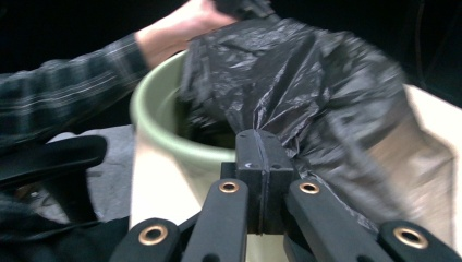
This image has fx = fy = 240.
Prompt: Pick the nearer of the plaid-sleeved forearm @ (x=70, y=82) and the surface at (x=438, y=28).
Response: The plaid-sleeved forearm @ (x=70, y=82).

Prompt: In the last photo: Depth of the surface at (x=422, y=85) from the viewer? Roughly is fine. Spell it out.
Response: One hundred forty-five centimetres.

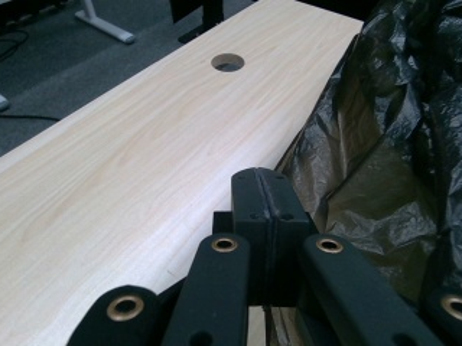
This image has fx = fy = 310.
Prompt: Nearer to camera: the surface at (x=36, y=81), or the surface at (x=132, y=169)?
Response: The surface at (x=132, y=169).

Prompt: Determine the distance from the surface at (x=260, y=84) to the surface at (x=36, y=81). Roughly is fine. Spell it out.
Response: One hundred fifty-three centimetres.

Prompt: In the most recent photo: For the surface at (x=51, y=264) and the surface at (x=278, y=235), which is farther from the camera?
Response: The surface at (x=51, y=264).

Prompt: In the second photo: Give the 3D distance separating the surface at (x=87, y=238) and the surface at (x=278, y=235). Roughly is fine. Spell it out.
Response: Twenty-six centimetres.

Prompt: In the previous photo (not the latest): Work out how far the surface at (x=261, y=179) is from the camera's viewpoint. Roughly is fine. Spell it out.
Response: Eight centimetres.

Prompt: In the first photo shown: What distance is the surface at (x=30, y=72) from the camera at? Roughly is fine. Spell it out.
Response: Thirty-five centimetres.

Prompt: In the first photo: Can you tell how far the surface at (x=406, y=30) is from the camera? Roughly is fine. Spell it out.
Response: One hundred twenty-nine centimetres.

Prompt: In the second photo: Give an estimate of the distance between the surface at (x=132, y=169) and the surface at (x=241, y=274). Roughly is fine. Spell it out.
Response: Thirty centimetres.

